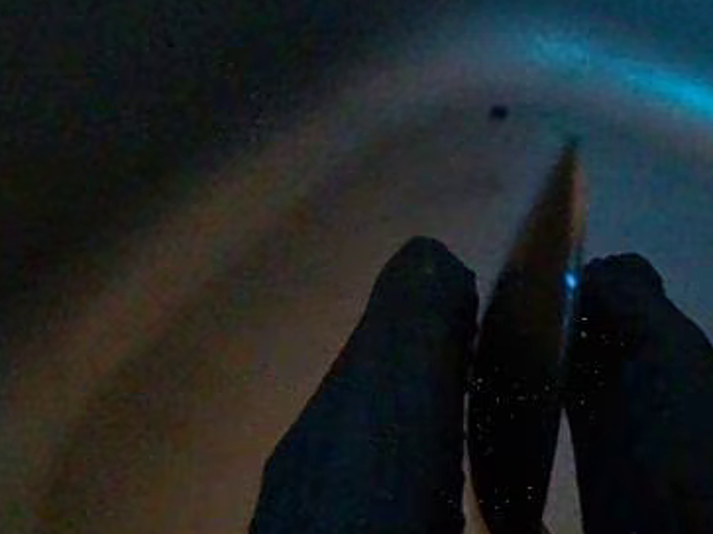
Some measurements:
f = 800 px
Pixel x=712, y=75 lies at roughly 286 millimetres from the camera.
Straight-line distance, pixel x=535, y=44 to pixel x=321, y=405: 277 millimetres.
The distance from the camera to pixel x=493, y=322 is 86 millimetres.
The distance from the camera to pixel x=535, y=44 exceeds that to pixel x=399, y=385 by 244 millimetres.
